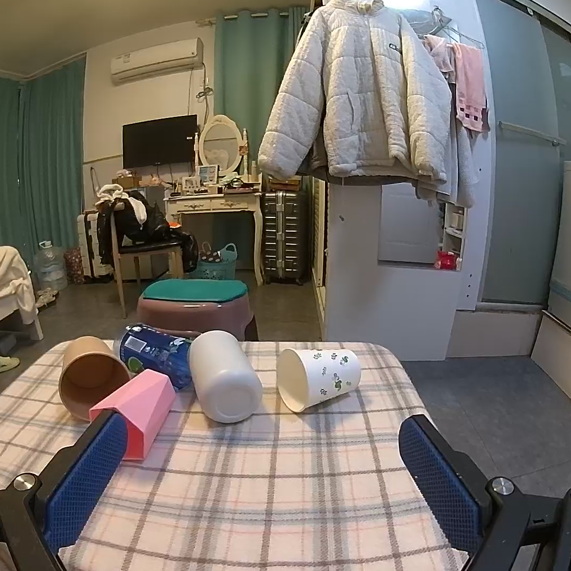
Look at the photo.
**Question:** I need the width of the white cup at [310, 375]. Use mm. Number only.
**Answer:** 58

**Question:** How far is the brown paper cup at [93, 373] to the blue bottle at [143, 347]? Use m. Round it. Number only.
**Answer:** 0.09

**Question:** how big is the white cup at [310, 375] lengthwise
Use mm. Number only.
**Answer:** 96

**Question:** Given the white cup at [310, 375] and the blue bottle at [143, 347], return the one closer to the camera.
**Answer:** white cup

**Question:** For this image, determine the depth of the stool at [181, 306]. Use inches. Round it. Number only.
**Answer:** 33

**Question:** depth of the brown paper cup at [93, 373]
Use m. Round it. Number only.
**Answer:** 0.39

